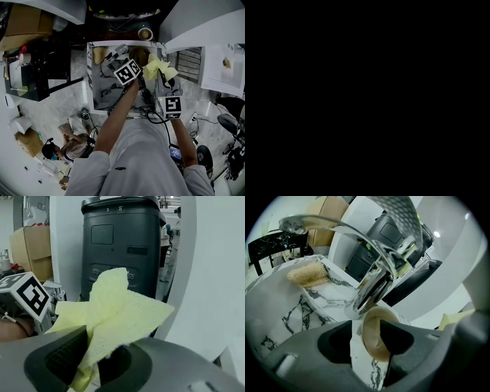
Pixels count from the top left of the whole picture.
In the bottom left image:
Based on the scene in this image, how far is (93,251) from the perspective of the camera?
618 mm

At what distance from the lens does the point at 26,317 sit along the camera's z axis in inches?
4.11

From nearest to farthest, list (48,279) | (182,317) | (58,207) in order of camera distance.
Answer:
1. (182,317)
2. (58,207)
3. (48,279)

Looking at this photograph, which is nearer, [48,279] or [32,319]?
[32,319]

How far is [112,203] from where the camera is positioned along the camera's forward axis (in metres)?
0.449

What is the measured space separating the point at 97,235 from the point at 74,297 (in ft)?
2.172

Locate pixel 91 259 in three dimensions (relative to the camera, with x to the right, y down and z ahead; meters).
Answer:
(-0.208, -0.236, 0.647)

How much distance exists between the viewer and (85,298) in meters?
0.814

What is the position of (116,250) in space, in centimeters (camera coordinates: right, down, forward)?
(-2.8, -26.4, 58.2)

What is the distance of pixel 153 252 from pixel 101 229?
1.137ft

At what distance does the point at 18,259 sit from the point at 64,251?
481mm

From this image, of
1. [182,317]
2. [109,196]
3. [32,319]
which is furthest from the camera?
[109,196]

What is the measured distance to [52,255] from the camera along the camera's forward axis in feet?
2.125

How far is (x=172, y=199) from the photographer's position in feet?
13.082

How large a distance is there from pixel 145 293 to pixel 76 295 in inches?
26.54

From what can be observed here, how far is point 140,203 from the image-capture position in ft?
1.473

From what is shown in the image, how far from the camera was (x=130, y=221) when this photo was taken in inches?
19.70

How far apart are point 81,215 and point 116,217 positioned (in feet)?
1.543

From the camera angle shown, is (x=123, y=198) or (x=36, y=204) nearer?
(x=123, y=198)

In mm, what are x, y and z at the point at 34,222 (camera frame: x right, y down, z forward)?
(-1172, -989, 844)

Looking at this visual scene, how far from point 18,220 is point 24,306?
1.796m

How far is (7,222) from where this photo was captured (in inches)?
45.55

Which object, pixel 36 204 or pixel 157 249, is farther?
pixel 36 204
